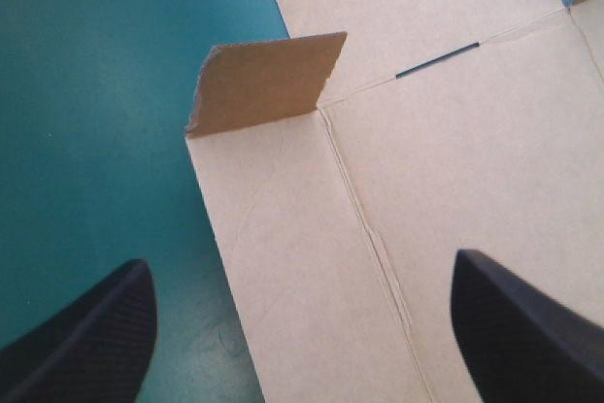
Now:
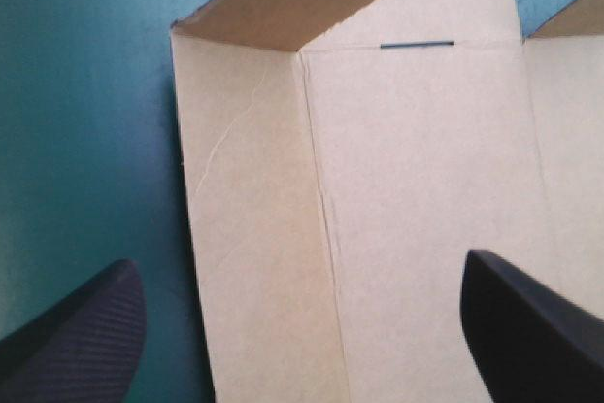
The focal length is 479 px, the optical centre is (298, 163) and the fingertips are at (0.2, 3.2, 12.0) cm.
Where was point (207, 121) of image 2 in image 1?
[232, 198]
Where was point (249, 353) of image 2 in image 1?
[306, 394]
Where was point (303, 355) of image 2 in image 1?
[370, 393]
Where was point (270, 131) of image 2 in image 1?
[299, 188]
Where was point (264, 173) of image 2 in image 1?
[299, 227]
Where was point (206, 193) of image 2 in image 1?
[241, 258]
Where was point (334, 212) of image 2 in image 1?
[385, 247]
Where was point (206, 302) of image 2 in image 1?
[255, 352]
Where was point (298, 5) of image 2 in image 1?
[271, 82]
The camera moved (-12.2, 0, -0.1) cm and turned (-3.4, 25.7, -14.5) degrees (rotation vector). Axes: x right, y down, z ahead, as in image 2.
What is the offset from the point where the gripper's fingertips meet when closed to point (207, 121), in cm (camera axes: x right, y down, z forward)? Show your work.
Same point in image 1: (232, 198)
Lens distortion: small
With the camera's turn undone = (232, 198) rotated by (3.4, -25.7, 14.5) degrees = (-21, 121)
Shift in x = -21 - 207 = -228 px
Pixels from centre = -21 - 298 = -319 px
Depth = (focal length × move right - pixels from centre × move ahead) / shift = (479 × (-12.2) - (-319) × (-0.1)) / (-228) = (-5843.8 - 31.9) / (-228) = -5875.7 / (-228) = 25.8 cm
Right of the camera = (x - centre x) × depth / focal length = (207 - 298) × 25.8 / 479 = -4.9 cm
Down from the camera = (y - centre y) × depth / focal length = (121 - 163) × 25.8 / 479 = -2.3 cm
From the fingertips = (right, down, depth) - fingertips = (-4.9, -2.3, 25.8) - (0.2, 3.2, 12.0) = (-5.1, -5.5, 13.8) cm
Would closing now pinch that exact spot? no
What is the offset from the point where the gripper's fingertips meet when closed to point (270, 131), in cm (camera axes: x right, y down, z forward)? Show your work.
Same point in image 1: (299, 188)
Lens distortion: small
With the camera's turn undone = (299, 188) rotated by (3.4, -25.7, 14.5) degrees = (68, 130)
Shift in x = 68 - 270 = -202 px
Pixels from centre = 68 - 298 = -230 px
Depth = (focal length × move right - pixels from centre × move ahead) / shift = (479 × (-12.2) - (-230) × (-0.1)) / (-202) = (-5843.8 - 23) / (-202) = -5866.8 / (-202) = 29.0 cm
Right of the camera = (x - centre x) × depth / focal length = (270 - 298) × 29.0 / 479 = -1.7 cm
Down from the camera = (y - centre y) × depth / focal length = (131 - 163) × 29.0 / 479 = -1.9 cm
From the fingertips = (right, down, depth) - fingertips = (-1.7, -1.9, 29.0) - (0.2, 3.2, 12.0) = (-1.9, -5.1, 17.0) cm
Would closing now pinch that exact spot? no
